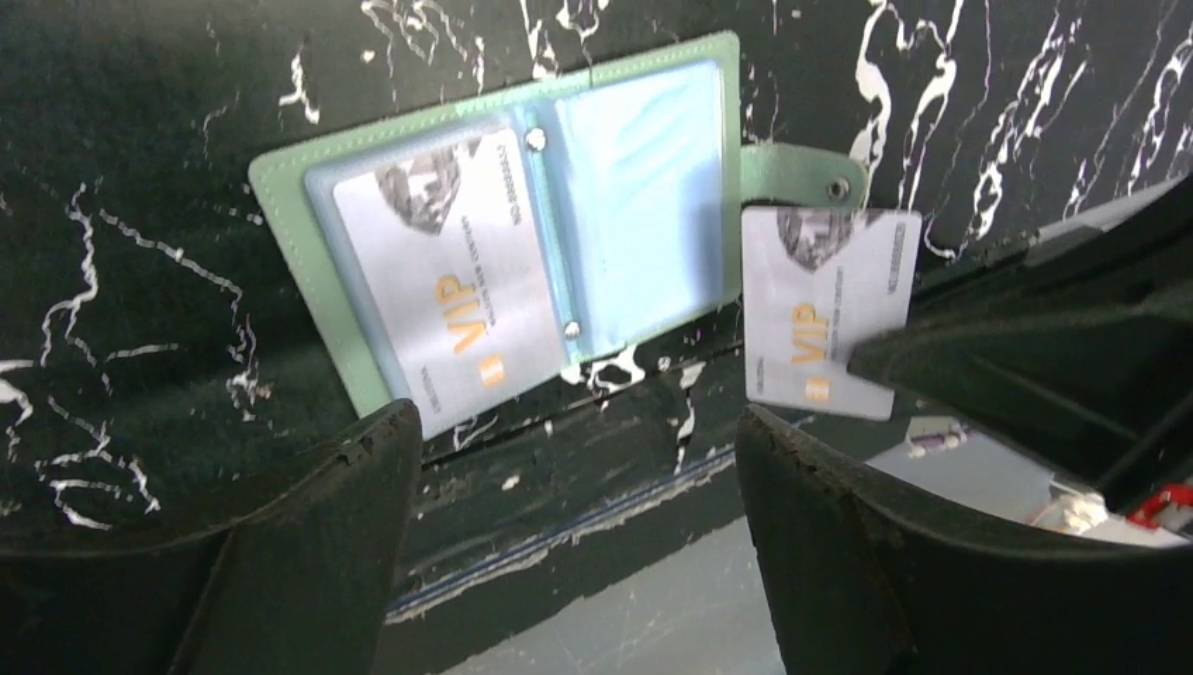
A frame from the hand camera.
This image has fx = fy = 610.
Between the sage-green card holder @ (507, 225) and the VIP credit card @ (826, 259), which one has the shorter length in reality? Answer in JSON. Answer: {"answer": "VIP credit card"}
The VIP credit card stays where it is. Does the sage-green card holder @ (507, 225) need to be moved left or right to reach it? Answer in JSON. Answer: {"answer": "right"}
